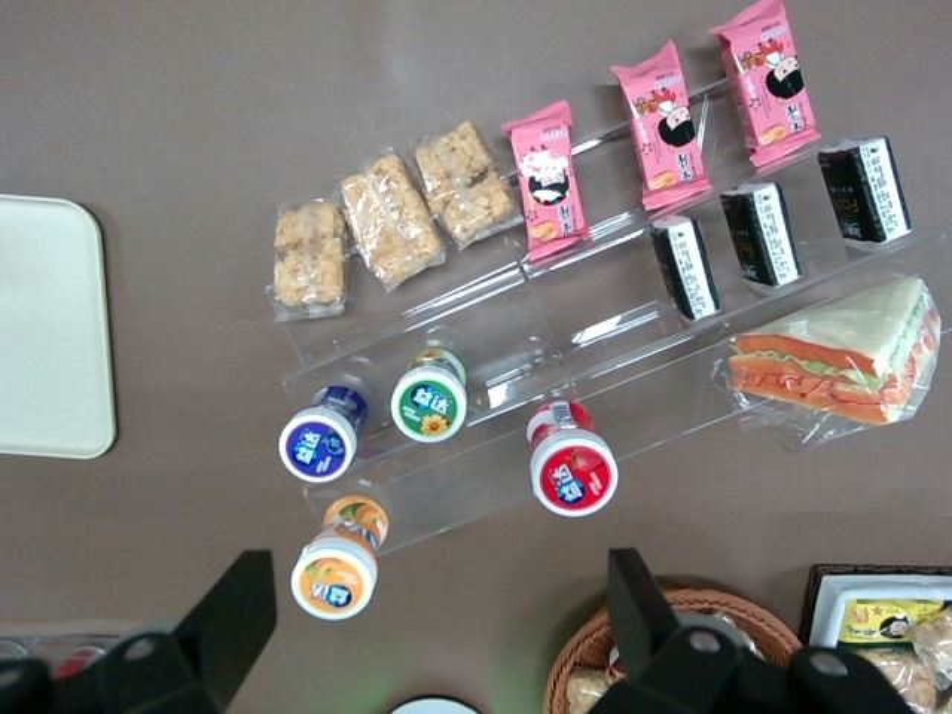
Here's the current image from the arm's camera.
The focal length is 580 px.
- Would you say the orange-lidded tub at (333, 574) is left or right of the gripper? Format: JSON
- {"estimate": "left"}
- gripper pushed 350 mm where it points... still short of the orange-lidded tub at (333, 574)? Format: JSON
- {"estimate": false}
